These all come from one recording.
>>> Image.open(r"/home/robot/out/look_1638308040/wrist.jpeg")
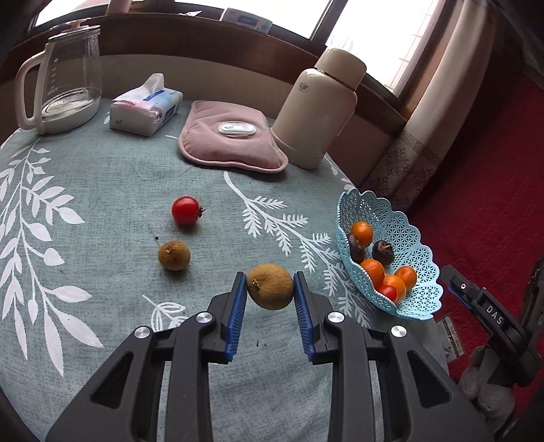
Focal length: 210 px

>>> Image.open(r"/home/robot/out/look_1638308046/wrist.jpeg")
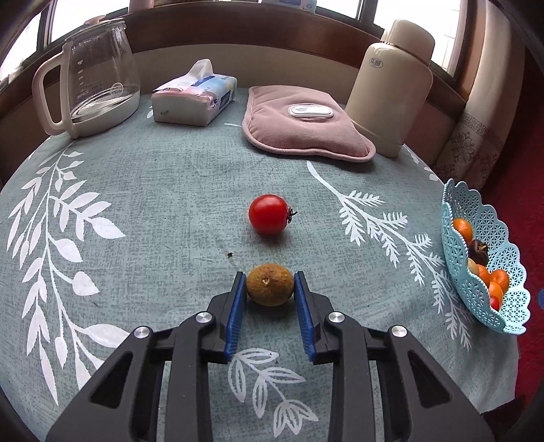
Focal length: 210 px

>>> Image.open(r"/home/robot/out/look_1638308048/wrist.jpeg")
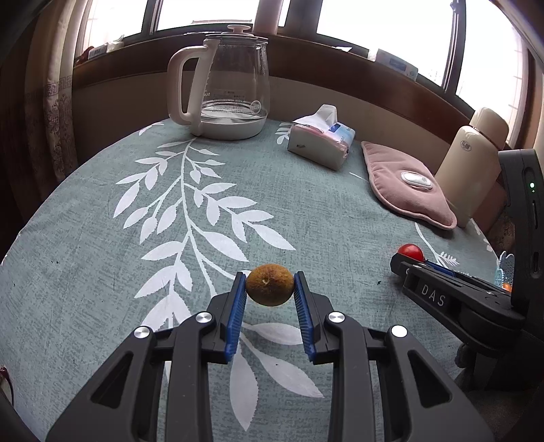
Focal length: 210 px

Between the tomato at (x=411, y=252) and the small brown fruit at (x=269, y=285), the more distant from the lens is the tomato.
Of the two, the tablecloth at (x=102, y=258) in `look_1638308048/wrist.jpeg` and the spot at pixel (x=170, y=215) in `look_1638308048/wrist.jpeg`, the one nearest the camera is the tablecloth at (x=102, y=258) in `look_1638308048/wrist.jpeg`.
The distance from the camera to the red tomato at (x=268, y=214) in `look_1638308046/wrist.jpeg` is 14.4 cm.
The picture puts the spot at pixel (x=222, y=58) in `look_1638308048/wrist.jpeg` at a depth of 24.5 cm.
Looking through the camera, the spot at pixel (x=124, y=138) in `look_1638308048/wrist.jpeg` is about 26.6 cm away.
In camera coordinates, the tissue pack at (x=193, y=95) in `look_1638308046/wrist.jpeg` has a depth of 21.7 cm.
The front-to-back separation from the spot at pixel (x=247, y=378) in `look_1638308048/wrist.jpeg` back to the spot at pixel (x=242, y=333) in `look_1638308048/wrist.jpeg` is 2.1 cm.
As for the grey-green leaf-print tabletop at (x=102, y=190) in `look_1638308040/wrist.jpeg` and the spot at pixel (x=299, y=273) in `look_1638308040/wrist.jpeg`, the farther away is the grey-green leaf-print tabletop at (x=102, y=190) in `look_1638308040/wrist.jpeg`.
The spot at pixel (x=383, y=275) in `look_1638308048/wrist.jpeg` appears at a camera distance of 17.6 cm.
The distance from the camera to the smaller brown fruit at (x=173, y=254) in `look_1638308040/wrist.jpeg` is 15.5 cm.
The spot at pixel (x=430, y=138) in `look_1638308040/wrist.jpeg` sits 64.1 cm from the camera.
